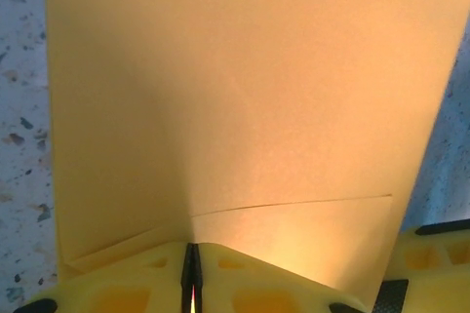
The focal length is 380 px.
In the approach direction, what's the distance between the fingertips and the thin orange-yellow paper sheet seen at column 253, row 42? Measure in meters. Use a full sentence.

Ignoring sideways offset, the thin orange-yellow paper sheet seen at column 253, row 42 is ahead of the fingertips along the gripper's axis by 0.015 meters.

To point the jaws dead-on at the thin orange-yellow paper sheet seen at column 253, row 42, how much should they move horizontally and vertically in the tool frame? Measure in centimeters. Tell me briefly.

Go 1.3 centimeters to the right and 5.0 centimeters up.

